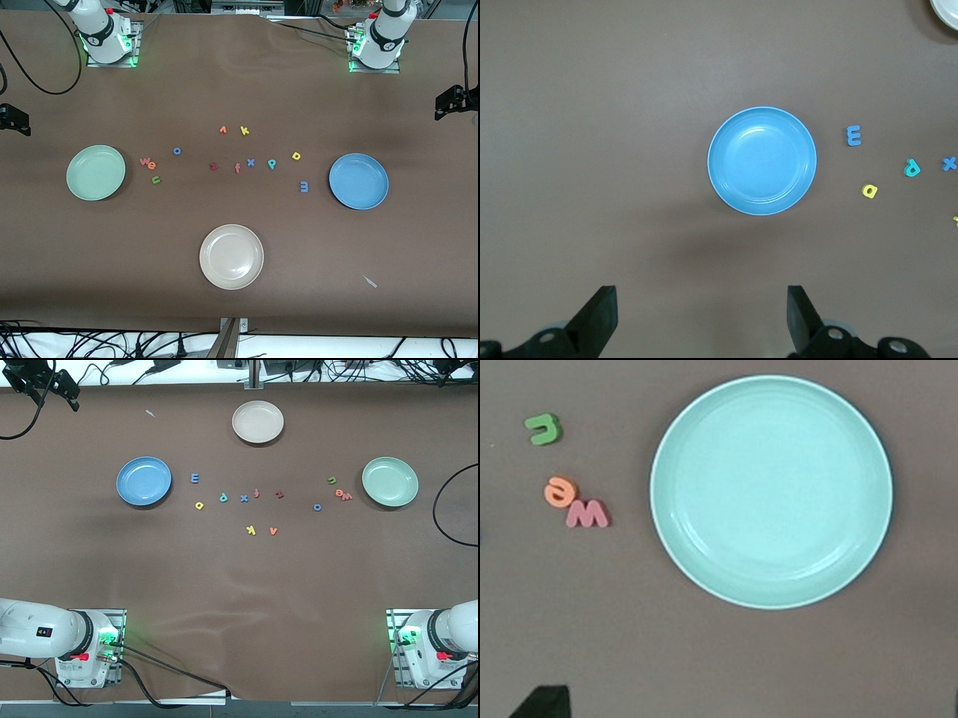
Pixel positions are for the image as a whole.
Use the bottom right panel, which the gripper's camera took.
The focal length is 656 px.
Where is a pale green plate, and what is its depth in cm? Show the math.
Position in the image: (771, 492)
Edges: (649, 492), (893, 492)
Span in pixels = 893 − 649 = 244 px
Physical span ≈ 20.0 cm
Distance = focal length × physical span / span in pixels = 656 × 20.0 / 244 = 53.8 cm
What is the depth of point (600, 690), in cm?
60.5
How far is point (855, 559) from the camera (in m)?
0.559
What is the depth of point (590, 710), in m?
0.609
